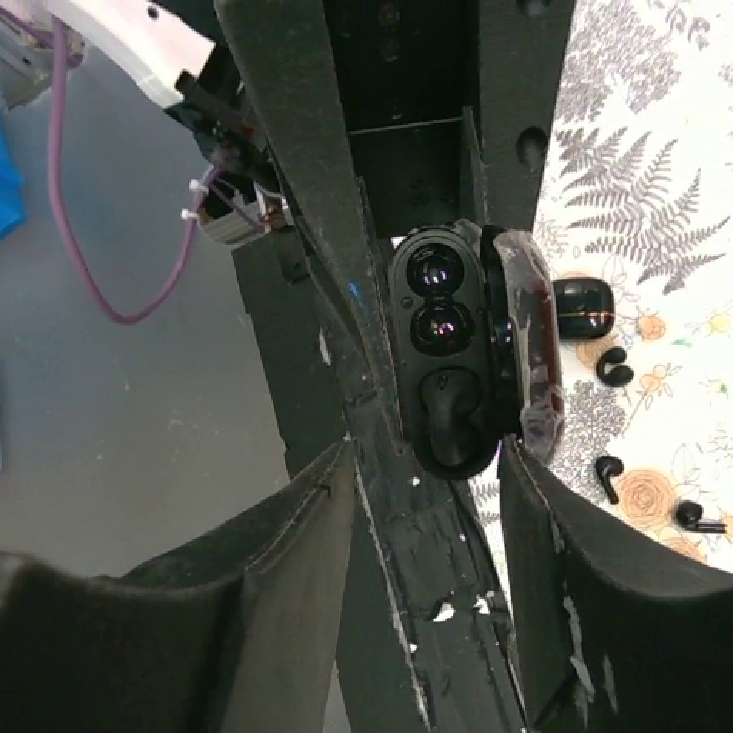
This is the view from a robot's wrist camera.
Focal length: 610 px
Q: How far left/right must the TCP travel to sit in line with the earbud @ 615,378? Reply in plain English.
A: My estimate is 12 cm to the right.
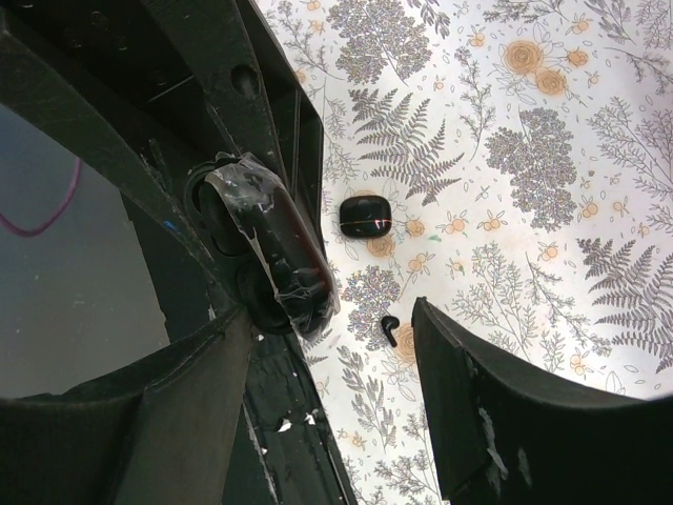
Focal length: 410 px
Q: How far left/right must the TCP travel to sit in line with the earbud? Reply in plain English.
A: My estimate is 5 cm to the right.
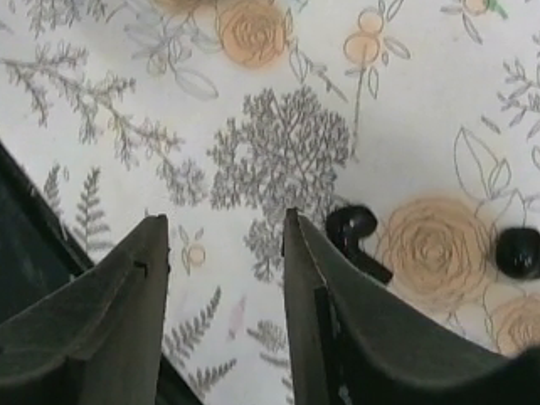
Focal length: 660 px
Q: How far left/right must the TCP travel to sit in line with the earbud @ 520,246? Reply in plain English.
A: My estimate is 10 cm to the right.
